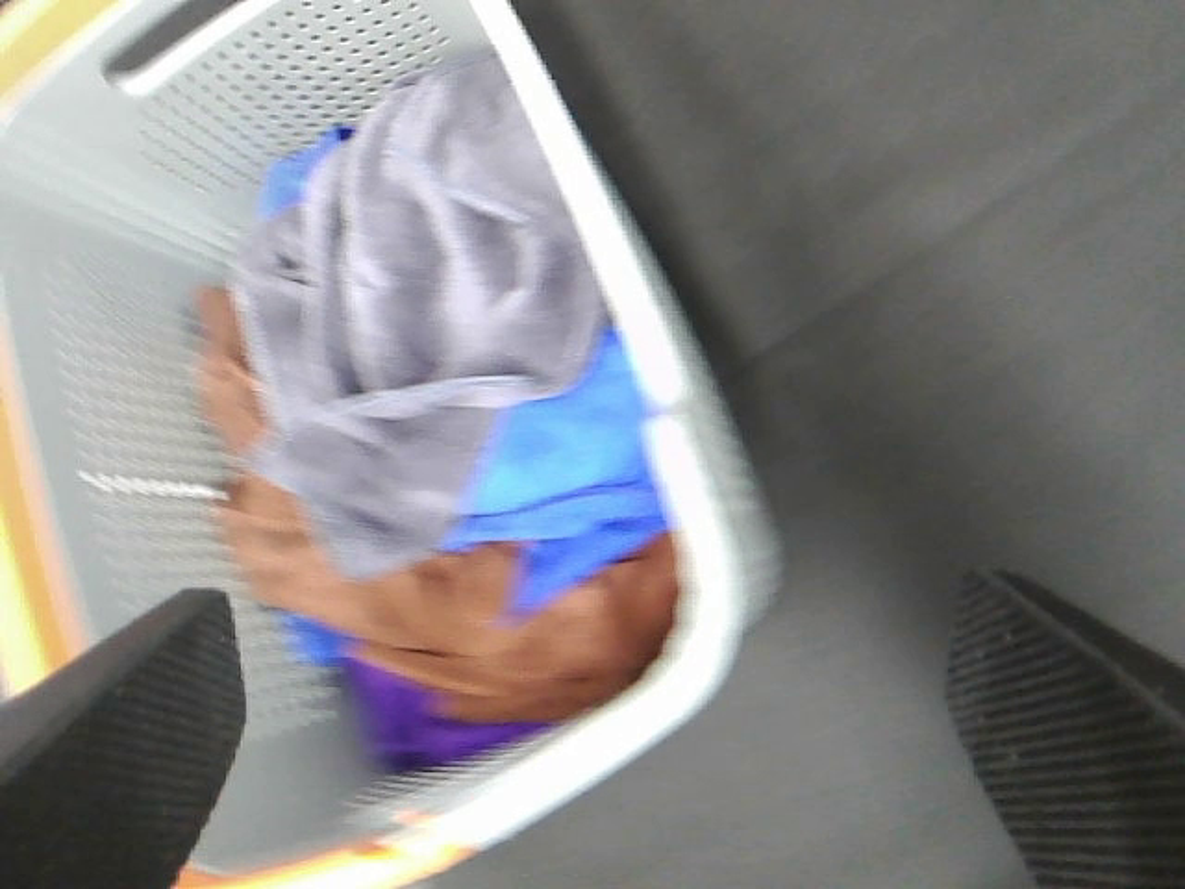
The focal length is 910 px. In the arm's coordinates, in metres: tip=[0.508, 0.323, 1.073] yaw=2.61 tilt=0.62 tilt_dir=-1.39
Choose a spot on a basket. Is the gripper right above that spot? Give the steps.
Basket: at (713, 538)
Spot straight below the gripper: (879, 539)
Error right in the image ≈ -0.024 m
Error up in the image ≈ 0.007 m
Image right, in the arm's axes = (cos(yaw), sin(yaw)) = (cos(2.61), sin(2.61)) = (-0.862, 0.507)
Image up, in the arm's axes = (-sin(yaw), cos(yaw)) = (-0.507, -0.862)
Move = error right * image right + error up * image up = -0.024 * (-0.862, 0.507) + 0.007 * (-0.507, -0.862) = (0.017, -0.018) m
New position = tip + move = (0.508, 0.323) + (0.017, -0.018) = (0.525, 0.305) m
Distance to move = sqrt(0.017^2 + (-0.018)^2) = 0.025 m
Lined up (within 0.02 m)? 0.025 >= 0.02, so no
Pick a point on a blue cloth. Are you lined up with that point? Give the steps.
Blue cloth: at (565, 454)
Spot straight below the gripper: (879, 539)
Error right in the image ≈ -0.134 m
Error up in the image ≈ 0.036 m
Image right, in the arm's axes = (cos(yaw), sin(yaw)) = (cos(2.61), sin(2.61)) = (-0.862, 0.507)
Image up, in the arm's axes = (-sin(yaw), cos(yaw)) = (-0.507, -0.862)
Move = error right * image right + error up * image up = -0.134 * (-0.862, 0.507) + 0.036 * (-0.507, -0.862) = (0.097, -0.099) m
New position = tip + move = (0.508, 0.323) + (0.097, -0.099) = (0.605, 0.224) m
Distance to move = sqrt(0.097^2 + (-0.099)^2) = 0.139 m
Lined up (within 0.02 m)? 0.139 >= 0.02, so no
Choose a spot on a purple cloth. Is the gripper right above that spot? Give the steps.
Purple cloth: at (436, 725)
Spot straight below the gripper: (879, 539)
Error right in the image ≈ -0.200 m
Error up in the image ≈ -0.094 m
Image right, in the arm's axes = (cos(yaw), sin(yaw)) = (cos(2.61), sin(2.61)) = (-0.862, 0.507)
Image up, in the arm's axes = (-sin(yaw), cos(yaw)) = (-0.507, -0.862)
Move = error right * image right + error up * image up = -0.200 * (-0.862, 0.507) + (-0.094) * (-0.507, -0.862) = (0.220, -0.020) m
New position = tip + move = (0.508, 0.323) + (0.220, -0.020) = (0.728, 0.303) m
Distance to move = sqrt(0.220^2 + (-0.020)^2) = 0.221 m
Lined up (within 0.02 m)? 0.221 >= 0.02, so no
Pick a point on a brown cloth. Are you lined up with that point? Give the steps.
Brown cloth: at (484, 632)
Spot straight below the gripper: (879, 539)
Error right in the image ≈ -0.164 m
Error up in the image ≈ -0.045 m
Image right, in the arm's axes = (cos(yaw), sin(yaw)) = (cos(2.61), sin(2.61)) = (-0.862, 0.507)
Image up, in the arm's axes = (-sin(yaw), cos(yaw)) = (-0.507, -0.862)
Move = error right * image right + error up * image up = -0.164 * (-0.862, 0.507) + (-0.045) * (-0.507, -0.862) = (0.164, -0.044) m
New position = tip + move = (0.508, 0.323) + (0.164, -0.044) = (0.672, 0.279) m
Distance to move = sqrt(0.164^2 + (-0.044)^2) = 0.170 m
Lined up (within 0.02 m)? 0.170 >= 0.02, so no
